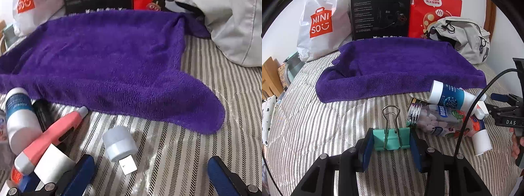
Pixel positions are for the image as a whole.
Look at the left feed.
Teleop here, how wide is the small white adapter at (120, 146) so I can set the jaws (mm)?
Just about 24 millimeters.
The small white adapter at (120, 146): how long (mm)?
About 37 millimeters.
Any idea how far the small white adapter at (120, 146) is from the striped bedcover at (256, 120) (mm)?
I'd say 147 millimeters.
Of the striped bedcover at (256, 120) and the small white adapter at (120, 146), which lies nearer to the camera?
That's the small white adapter.
